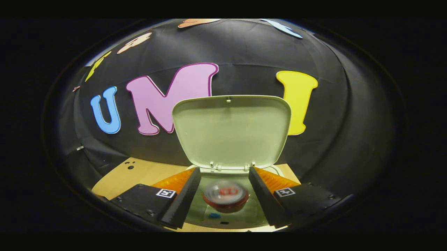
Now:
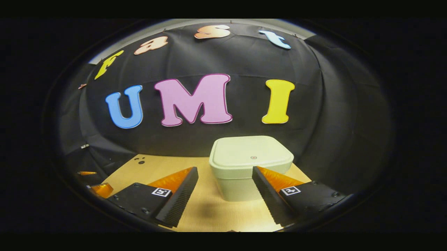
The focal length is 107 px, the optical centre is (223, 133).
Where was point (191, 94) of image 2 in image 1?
[164, 94]
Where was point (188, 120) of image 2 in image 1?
[165, 129]
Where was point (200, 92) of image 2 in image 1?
[175, 91]
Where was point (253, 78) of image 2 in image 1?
[256, 68]
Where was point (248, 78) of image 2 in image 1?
[248, 67]
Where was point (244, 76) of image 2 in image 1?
[242, 65]
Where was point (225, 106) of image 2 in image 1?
hidden
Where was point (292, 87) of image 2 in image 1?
[315, 84]
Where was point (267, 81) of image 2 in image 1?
[278, 73]
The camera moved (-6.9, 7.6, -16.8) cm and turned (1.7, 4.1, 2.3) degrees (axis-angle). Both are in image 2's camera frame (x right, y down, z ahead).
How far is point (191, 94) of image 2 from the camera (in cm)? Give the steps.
Match in image 1: (164, 94)
Lens distortion: too large to triangulate
Estimated depth ≈ 44.1 cm
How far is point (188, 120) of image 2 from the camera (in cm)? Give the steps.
Match in image 1: (165, 129)
Lens distortion: too large to triangulate
Estimated depth ≈ 51.5 cm
